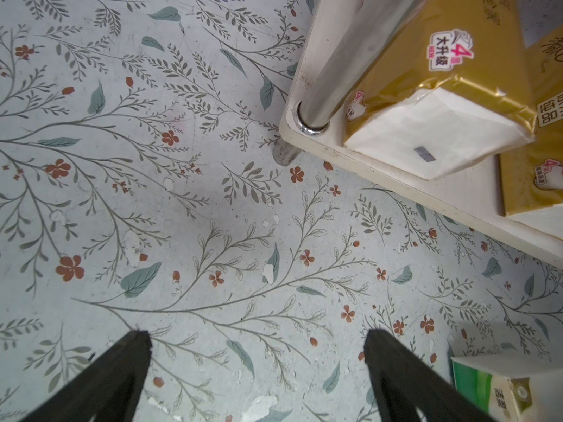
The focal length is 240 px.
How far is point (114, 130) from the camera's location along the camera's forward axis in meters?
0.194

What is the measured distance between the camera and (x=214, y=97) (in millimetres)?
231

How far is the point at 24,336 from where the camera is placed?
14.7cm

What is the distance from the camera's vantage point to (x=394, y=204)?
0.273 meters

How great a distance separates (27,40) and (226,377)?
315 millimetres

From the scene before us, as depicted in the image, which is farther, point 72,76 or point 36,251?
point 72,76

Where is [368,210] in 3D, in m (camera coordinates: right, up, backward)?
(0.092, 0.000, -0.260)

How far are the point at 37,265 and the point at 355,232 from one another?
0.876ft

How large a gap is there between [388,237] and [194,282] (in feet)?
0.653

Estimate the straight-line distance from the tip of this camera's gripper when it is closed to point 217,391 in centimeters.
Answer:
12.2

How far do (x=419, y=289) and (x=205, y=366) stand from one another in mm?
219

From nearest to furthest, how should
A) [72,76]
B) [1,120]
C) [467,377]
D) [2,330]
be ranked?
[2,330], [1,120], [72,76], [467,377]

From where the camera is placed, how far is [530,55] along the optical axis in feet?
0.775

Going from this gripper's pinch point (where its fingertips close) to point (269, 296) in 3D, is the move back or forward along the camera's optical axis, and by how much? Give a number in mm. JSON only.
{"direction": "forward", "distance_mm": 111}

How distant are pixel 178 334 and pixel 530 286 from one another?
1.309 feet

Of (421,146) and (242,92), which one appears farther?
(242,92)

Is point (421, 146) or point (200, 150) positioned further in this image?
point (200, 150)

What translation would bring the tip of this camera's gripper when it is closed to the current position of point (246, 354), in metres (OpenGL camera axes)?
(-0.022, -0.059, -0.095)

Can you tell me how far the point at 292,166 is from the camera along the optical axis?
243 mm

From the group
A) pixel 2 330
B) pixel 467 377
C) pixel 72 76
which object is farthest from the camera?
pixel 467 377

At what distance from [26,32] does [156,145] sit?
145 mm

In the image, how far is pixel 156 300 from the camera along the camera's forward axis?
177mm

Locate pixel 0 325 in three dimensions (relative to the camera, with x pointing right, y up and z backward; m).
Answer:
(-0.188, -0.072, -0.144)

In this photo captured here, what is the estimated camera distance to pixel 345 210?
251 millimetres

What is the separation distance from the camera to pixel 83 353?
156 millimetres

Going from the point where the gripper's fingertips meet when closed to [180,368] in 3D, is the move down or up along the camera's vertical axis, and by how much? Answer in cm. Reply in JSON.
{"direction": "down", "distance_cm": 6.1}

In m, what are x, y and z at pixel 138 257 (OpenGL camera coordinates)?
(-0.114, -0.035, -0.180)
